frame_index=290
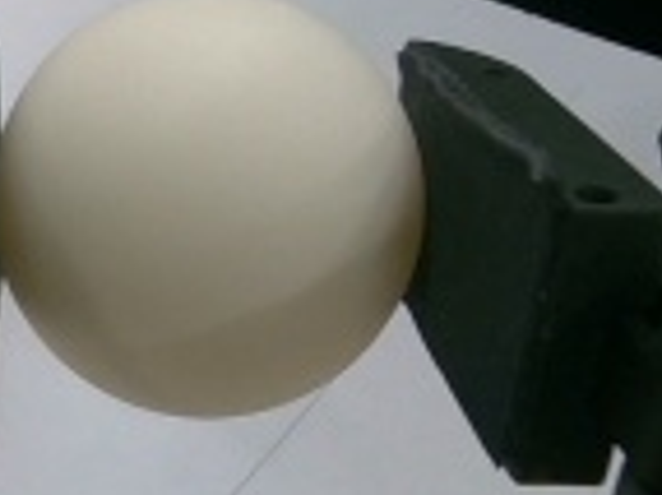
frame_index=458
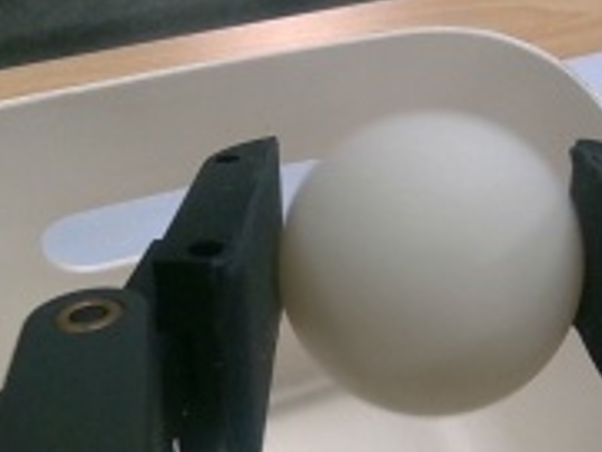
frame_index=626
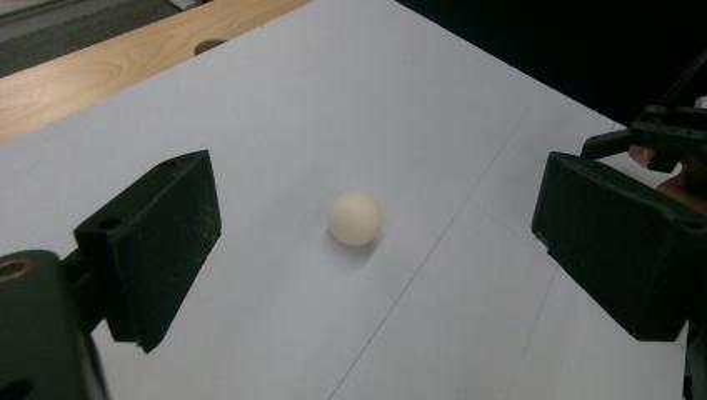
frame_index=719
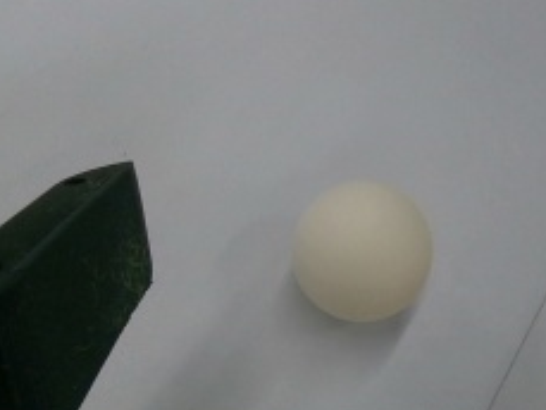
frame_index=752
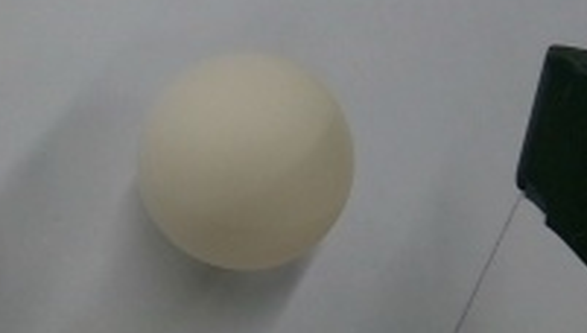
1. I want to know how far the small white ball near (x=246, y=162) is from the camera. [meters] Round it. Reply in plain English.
Depth: 0.10 m.
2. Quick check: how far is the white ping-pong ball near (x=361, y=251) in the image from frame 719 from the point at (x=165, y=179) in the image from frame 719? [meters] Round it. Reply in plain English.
Around 0.07 m.
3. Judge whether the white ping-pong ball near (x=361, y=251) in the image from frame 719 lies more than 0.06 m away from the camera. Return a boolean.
true
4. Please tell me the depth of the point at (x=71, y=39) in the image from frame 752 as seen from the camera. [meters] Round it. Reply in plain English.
0.13 m, roughly.
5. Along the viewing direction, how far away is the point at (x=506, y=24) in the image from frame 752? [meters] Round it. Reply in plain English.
Depth: 0.18 m.
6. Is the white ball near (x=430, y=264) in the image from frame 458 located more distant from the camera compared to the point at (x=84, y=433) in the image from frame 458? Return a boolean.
true
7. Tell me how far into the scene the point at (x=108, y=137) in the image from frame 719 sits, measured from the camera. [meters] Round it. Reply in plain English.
0.18 m or so.
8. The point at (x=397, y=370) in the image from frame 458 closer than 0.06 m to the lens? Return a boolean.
false
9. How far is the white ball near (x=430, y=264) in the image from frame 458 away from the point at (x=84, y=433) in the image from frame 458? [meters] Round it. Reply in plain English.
I'd say 0.05 m.
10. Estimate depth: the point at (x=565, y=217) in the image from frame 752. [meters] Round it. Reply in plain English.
The depth is 0.09 m.
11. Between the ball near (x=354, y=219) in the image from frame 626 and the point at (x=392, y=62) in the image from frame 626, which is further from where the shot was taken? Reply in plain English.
The point at (x=392, y=62) in the image from frame 626.
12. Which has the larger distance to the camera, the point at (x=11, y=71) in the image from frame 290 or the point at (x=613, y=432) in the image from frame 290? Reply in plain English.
The point at (x=11, y=71) in the image from frame 290 is the farther one.
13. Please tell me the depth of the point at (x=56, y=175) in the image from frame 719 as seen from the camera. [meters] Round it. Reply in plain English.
I'd estimate 0.17 m.
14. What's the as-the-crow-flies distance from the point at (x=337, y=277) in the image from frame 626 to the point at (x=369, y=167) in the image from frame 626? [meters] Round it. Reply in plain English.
It comes to 0.11 m.
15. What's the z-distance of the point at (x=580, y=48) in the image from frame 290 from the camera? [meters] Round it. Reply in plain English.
0.59 m from the camera.
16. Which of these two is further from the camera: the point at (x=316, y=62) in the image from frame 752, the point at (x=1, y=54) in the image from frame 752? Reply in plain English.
The point at (x=316, y=62) in the image from frame 752, I'd say.
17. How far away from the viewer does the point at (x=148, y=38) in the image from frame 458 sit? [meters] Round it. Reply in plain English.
It's 1.46 m away.
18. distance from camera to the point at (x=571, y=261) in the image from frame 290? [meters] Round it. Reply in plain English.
Its depth is about 0.09 m.
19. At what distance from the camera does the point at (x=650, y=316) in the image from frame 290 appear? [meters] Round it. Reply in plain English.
Depth: 0.09 m.
